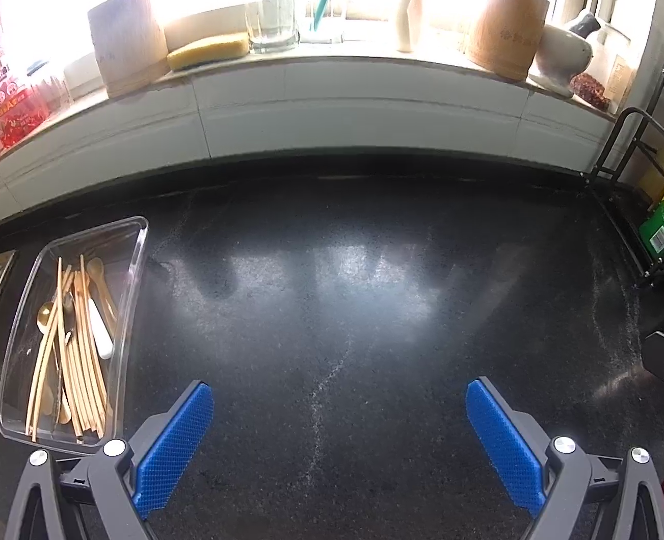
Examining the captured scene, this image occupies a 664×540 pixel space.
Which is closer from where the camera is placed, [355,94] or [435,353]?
[435,353]

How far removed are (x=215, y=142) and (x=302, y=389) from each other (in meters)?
0.332

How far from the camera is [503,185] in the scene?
436 mm

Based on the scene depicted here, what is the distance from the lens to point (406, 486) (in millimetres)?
202

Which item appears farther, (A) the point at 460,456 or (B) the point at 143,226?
(B) the point at 143,226

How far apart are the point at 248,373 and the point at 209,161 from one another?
0.296 m

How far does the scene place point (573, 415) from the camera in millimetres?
225

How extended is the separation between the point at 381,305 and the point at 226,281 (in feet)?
0.538

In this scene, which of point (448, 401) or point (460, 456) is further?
point (448, 401)

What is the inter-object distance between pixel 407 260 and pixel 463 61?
0.285 meters

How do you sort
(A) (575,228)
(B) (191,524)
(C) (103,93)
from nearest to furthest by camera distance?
(B) (191,524) → (C) (103,93) → (A) (575,228)

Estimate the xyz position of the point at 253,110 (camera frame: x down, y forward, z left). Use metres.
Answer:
(-0.203, 0.351, 0.099)

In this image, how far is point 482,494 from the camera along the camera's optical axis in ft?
0.625

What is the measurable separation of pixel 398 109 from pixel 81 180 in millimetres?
495

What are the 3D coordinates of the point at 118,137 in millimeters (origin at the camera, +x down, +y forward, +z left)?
(-193, 339, 301)

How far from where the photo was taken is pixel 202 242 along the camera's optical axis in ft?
1.165

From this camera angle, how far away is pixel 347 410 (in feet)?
0.795

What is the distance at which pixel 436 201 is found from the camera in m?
0.403

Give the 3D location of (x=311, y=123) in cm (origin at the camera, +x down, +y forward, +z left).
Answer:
(-19.1, 37.5, 2.7)

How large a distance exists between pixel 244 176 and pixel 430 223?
0.257 meters

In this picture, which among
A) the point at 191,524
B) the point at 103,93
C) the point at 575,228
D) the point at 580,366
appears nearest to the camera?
the point at 191,524

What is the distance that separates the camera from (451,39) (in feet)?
1.109

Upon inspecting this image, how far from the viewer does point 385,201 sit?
397 millimetres
